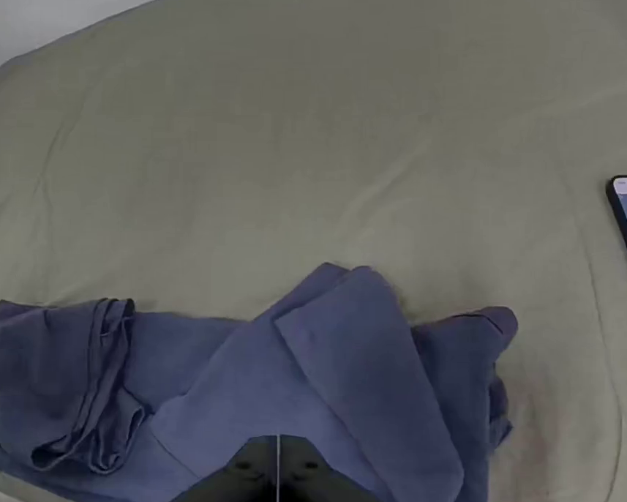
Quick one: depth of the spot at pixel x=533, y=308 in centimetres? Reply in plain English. Measured from the camera, the spot at pixel x=533, y=308 is 25.7 cm away.
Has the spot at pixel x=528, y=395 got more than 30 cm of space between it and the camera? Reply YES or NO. NO
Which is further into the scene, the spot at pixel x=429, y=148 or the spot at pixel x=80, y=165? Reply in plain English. When the spot at pixel x=429, y=148 and the spot at pixel x=80, y=165 are compared by camera distance, the farther is the spot at pixel x=80, y=165.
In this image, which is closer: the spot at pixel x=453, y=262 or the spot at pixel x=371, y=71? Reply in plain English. Between the spot at pixel x=453, y=262 and the spot at pixel x=371, y=71, the one closer to the camera is the spot at pixel x=453, y=262.
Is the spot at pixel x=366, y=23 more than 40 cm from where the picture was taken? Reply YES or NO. YES
